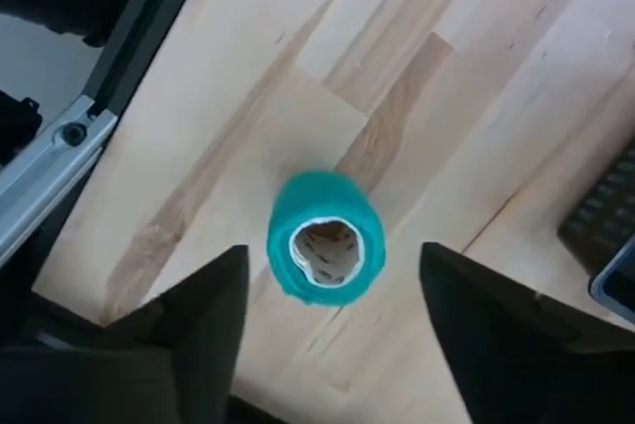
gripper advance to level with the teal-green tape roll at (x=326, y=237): 3.3 in
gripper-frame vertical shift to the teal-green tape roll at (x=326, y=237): down 1.2 in
